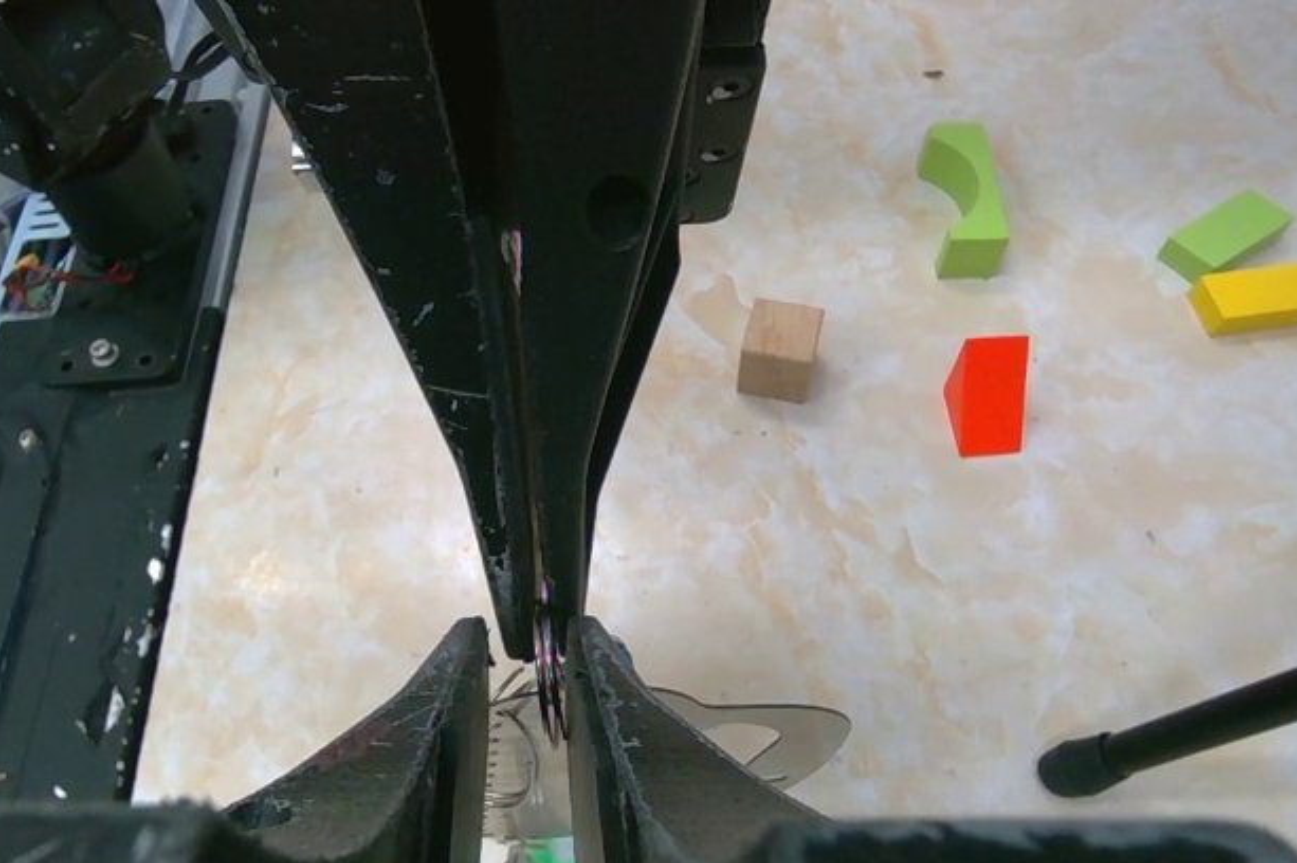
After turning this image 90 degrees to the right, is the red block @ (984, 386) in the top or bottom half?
Bottom.

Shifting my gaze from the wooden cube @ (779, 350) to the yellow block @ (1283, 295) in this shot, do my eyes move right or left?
Right.

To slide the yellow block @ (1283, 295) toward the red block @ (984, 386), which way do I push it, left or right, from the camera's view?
Left.

